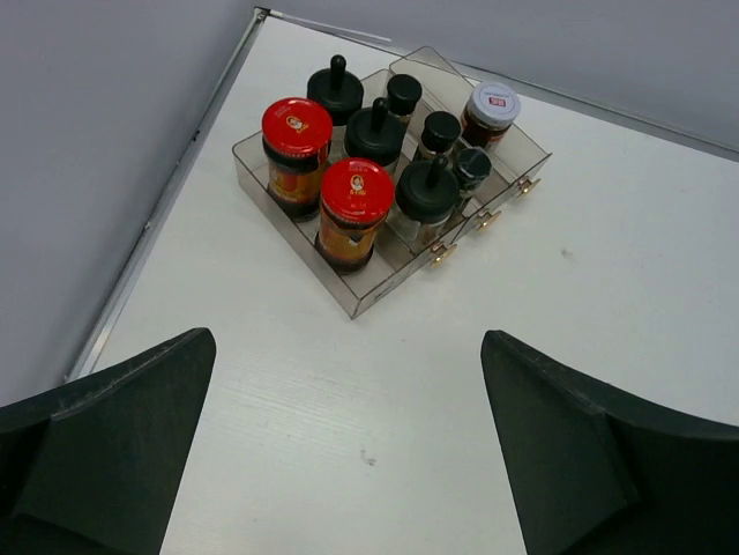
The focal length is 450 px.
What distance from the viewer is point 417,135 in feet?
1.895

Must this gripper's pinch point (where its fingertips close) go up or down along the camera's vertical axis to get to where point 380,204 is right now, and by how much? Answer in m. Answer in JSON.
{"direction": "up", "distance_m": 0.088}

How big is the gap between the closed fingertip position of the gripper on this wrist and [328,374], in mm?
328

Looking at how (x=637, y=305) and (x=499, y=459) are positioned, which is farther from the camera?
(x=637, y=305)

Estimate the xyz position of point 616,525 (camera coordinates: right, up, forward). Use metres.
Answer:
(0.040, -0.038, 0.071)

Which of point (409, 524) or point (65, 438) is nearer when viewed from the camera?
point (65, 438)

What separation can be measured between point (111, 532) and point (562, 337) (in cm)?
51.3

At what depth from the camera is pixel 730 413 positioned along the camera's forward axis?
20.21 inches

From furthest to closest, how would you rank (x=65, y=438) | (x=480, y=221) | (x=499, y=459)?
(x=480, y=221)
(x=499, y=459)
(x=65, y=438)

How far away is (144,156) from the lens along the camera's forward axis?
1.668 ft

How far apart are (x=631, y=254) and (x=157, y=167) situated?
1.976 feet

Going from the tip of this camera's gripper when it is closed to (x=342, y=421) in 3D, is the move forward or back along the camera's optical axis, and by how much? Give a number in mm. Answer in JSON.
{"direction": "forward", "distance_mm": 302}

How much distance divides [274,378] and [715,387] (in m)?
0.508

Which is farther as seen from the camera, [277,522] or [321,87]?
[321,87]

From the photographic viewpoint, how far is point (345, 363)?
0.474m

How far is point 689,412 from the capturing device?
507mm

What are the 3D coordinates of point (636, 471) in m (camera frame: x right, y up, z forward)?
(0.039, -0.027, 0.064)

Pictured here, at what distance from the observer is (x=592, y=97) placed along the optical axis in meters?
0.705

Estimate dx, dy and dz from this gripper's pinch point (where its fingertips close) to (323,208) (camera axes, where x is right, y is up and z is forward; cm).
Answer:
(-3.1, 8.6, 26.0)

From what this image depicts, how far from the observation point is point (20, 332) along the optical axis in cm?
38.4

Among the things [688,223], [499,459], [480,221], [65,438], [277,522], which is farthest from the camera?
[688,223]

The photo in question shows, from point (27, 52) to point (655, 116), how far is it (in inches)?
31.90

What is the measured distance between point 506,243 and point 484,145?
12.3 centimetres

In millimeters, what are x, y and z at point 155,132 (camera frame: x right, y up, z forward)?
(-241, 175, 515)

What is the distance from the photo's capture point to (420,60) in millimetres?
582

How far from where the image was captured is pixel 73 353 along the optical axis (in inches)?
18.33

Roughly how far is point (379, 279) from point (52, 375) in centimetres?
34.8
